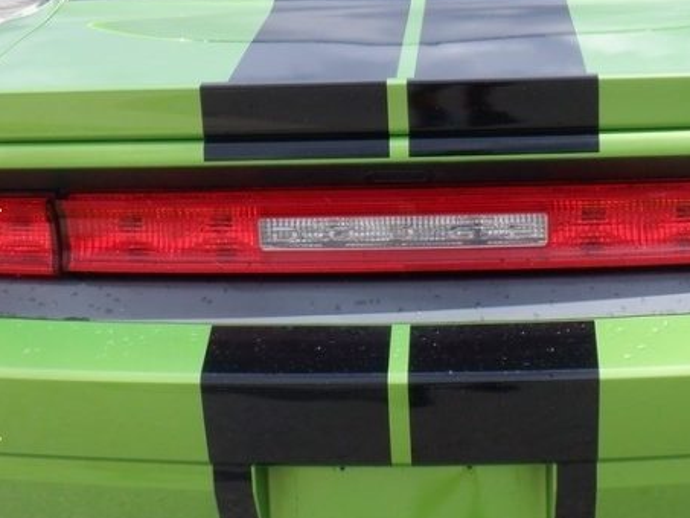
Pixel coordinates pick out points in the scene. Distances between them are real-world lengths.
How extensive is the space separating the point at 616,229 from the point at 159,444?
0.78 m

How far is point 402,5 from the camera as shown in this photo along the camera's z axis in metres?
2.41

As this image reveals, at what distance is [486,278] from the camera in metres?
1.94

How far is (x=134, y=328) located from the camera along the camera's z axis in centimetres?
194

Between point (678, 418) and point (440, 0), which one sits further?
point (440, 0)

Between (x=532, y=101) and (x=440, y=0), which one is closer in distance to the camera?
(x=532, y=101)

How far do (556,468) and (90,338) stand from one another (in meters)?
0.75

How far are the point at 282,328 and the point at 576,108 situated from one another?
0.56m

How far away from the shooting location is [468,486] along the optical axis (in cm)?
187

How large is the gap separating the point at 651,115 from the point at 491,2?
645mm

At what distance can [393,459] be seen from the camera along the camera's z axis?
185 cm

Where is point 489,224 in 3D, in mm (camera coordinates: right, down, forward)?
(228, -54, 1914)

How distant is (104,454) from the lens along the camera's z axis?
1.92 meters

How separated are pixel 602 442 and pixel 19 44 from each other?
1.33 m

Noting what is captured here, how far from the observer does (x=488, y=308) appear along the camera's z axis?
1885 mm

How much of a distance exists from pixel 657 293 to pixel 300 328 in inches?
21.9

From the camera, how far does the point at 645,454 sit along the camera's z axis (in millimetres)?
1816

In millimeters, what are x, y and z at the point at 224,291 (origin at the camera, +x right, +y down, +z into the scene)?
(-192, 52, 1973)

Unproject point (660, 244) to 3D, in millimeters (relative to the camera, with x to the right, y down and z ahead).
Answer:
(500, -23, 1914)

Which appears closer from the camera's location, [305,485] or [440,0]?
[305,485]

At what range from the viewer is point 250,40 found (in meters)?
2.17
